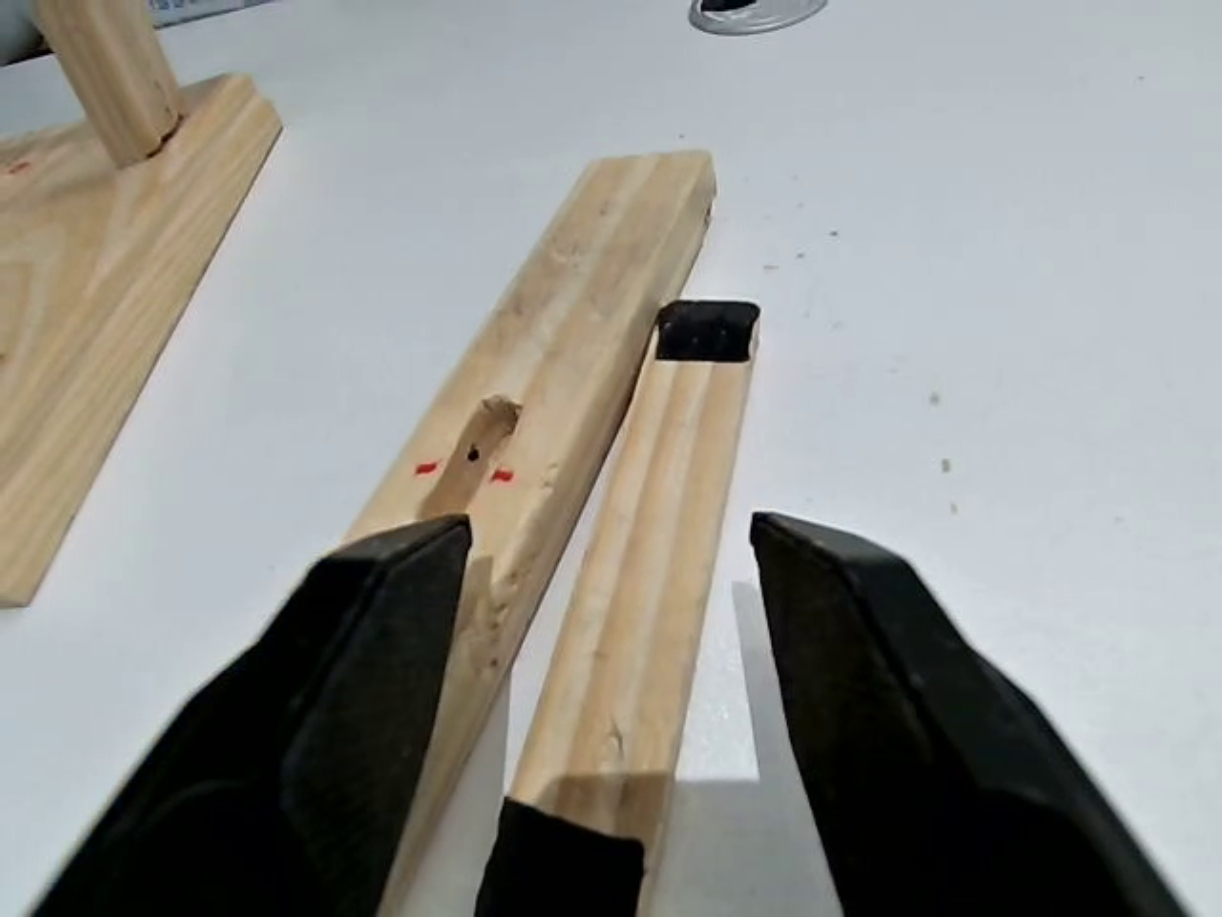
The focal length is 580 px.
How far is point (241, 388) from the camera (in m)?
0.172
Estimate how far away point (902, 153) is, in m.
0.175
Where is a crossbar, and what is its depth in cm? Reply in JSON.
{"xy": [673, 447], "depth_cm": 11.9}
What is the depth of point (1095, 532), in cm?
10.8
